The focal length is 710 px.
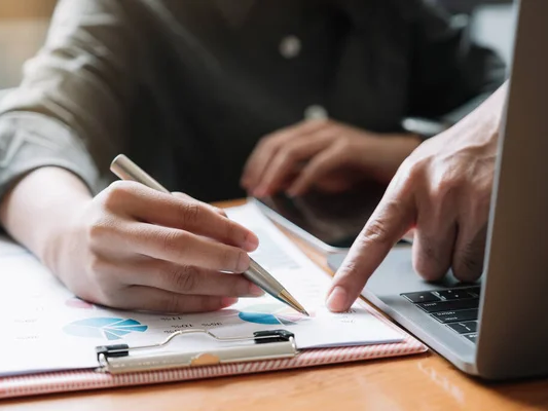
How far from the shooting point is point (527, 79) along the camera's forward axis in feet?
1.24

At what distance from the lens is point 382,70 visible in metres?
1.28

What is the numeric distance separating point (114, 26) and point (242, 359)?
2.36 feet

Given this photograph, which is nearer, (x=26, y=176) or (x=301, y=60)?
(x=26, y=176)

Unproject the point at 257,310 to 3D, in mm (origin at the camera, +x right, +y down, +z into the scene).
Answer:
(-13, 81, 542)

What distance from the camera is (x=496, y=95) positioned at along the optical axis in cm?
55

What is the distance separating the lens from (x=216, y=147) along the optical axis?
118cm

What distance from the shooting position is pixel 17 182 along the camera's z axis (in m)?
0.74

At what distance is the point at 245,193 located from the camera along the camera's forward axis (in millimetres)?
1113

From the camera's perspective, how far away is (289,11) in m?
1.22

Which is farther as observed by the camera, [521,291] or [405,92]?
[405,92]

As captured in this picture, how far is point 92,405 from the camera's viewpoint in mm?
405

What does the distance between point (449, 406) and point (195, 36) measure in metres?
0.86

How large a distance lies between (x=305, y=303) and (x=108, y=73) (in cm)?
57

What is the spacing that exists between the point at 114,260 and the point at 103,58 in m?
0.53

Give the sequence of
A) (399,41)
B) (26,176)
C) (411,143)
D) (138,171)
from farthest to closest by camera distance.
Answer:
(399,41), (411,143), (26,176), (138,171)

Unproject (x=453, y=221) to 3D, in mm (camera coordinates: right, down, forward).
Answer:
(144, 13, 566)

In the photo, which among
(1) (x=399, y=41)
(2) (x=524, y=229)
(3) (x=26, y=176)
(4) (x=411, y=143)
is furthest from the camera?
(1) (x=399, y=41)

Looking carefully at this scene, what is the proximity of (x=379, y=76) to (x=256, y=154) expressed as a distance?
0.35 meters

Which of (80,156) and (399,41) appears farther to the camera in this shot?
(399,41)

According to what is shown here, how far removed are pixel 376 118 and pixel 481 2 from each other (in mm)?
635

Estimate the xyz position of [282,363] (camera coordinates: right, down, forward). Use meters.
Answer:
(0.01, 0.10, 0.46)

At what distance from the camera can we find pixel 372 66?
1270mm
